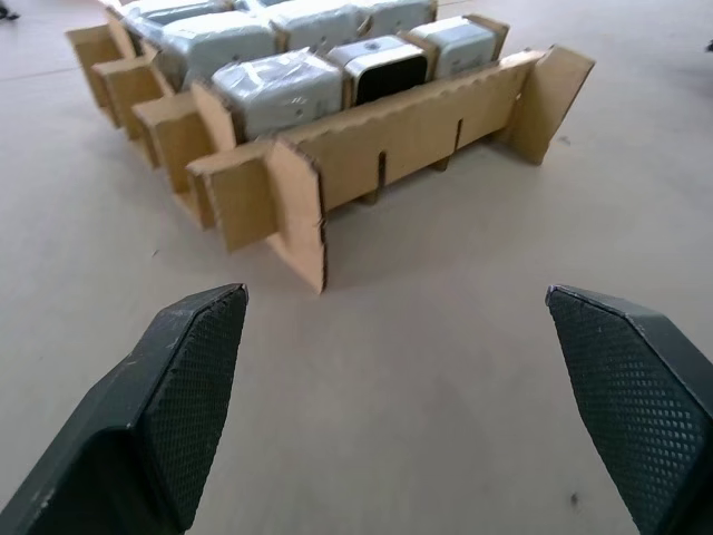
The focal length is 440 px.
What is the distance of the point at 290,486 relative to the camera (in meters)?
0.098

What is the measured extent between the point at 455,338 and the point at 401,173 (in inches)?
3.07

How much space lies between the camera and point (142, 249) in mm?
154

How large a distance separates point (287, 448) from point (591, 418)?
0.218ft

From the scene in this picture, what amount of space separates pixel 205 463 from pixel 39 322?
91mm

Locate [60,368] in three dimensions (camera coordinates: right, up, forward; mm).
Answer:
(-82, -27, 120)

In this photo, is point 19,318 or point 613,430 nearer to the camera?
point 613,430

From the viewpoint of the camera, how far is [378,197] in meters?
0.182

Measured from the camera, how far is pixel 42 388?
0.378 feet

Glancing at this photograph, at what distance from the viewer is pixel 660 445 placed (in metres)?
0.064

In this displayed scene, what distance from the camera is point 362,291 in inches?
5.60

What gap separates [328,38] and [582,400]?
177 mm

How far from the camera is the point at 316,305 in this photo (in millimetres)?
138

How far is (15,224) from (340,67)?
134 millimetres

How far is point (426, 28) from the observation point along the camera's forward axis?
7.46 inches

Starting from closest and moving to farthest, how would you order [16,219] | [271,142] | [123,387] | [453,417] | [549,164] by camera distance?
[123,387], [453,417], [271,142], [16,219], [549,164]

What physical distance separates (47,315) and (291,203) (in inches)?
3.24

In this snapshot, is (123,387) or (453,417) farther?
(453,417)

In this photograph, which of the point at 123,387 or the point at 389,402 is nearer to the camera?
the point at 123,387

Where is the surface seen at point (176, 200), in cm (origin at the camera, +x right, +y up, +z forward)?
(-7.2, 2.8, 17.4)

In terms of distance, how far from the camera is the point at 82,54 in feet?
0.638

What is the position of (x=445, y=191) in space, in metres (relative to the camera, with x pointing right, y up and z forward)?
(0.037, 0.034, 0.189)

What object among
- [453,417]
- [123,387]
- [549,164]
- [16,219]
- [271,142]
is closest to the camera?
[123,387]
